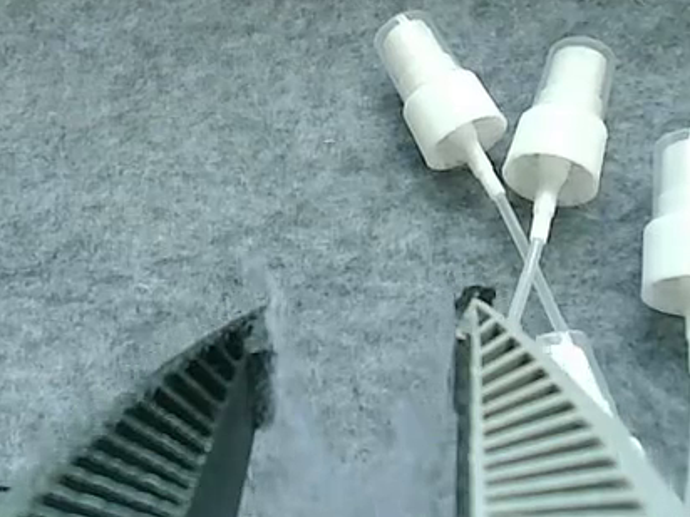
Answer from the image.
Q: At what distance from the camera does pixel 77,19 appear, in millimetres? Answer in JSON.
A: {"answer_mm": 256}
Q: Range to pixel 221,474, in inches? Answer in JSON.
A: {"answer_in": 4.3}
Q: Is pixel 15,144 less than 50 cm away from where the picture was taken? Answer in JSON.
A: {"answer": true}
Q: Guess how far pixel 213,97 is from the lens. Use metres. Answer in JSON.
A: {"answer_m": 0.231}
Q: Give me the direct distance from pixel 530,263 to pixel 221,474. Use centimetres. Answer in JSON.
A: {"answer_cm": 10.6}
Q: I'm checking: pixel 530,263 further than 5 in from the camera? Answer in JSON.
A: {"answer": true}
